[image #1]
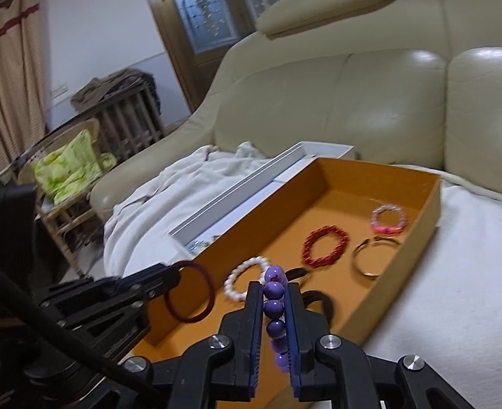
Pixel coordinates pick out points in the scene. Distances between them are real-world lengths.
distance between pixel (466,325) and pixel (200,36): 336cm.
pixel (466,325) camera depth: 16cm.
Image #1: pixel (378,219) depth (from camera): 32cm.
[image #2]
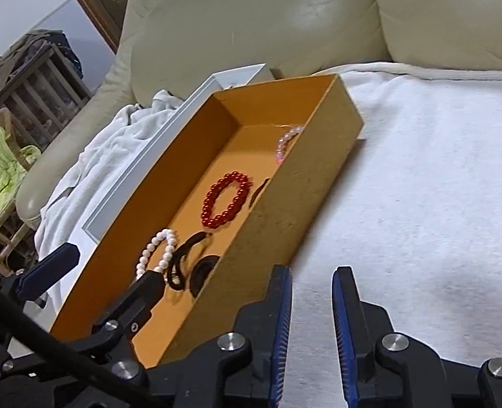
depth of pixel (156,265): 37cm.
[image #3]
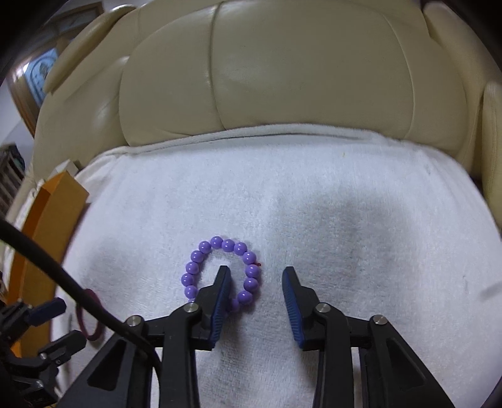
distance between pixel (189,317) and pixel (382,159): 23cm.
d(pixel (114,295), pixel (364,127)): 34cm.
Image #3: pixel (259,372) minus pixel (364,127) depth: -11cm.
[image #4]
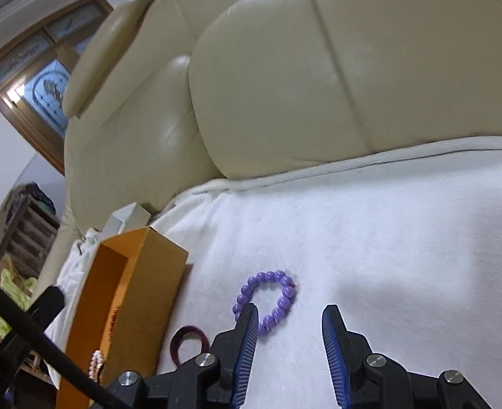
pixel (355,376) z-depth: 6cm.
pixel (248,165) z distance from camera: 34cm.
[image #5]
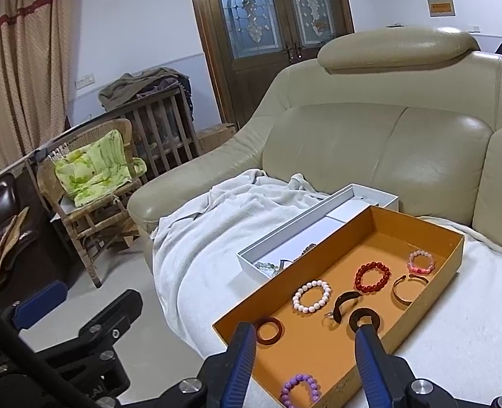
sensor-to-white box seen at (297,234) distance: 63cm.
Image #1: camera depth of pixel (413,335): 19cm.
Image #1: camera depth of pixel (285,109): 63cm.
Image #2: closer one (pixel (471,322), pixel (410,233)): Pixel (471,322).
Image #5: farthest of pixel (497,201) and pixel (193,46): Pixel (193,46).
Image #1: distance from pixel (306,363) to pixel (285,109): 63cm.
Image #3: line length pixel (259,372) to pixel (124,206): 22cm.
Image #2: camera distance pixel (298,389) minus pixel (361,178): -9cm.
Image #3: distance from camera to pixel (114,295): 13cm.
